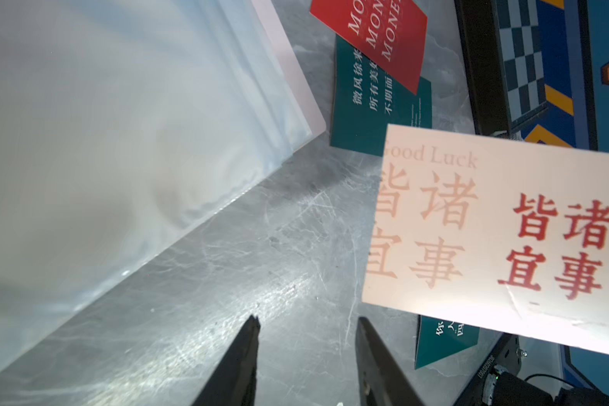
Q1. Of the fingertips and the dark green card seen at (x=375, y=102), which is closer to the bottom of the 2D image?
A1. the fingertips

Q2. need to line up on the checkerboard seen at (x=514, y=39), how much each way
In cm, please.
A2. 26.8 cm to the right / 9.4 cm up

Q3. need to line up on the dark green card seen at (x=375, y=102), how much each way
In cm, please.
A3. 6.3 cm to the right / 4.2 cm up

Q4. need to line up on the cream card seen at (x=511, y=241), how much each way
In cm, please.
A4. 10.0 cm to the right / 0.7 cm up

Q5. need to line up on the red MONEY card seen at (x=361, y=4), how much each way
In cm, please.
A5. 4.9 cm to the right / 11.9 cm up

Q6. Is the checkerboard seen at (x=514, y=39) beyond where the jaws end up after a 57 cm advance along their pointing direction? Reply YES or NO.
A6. NO

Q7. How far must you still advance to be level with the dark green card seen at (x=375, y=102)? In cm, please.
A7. about 19.1 cm

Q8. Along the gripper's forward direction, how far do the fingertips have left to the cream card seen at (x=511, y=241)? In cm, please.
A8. about 4.0 cm

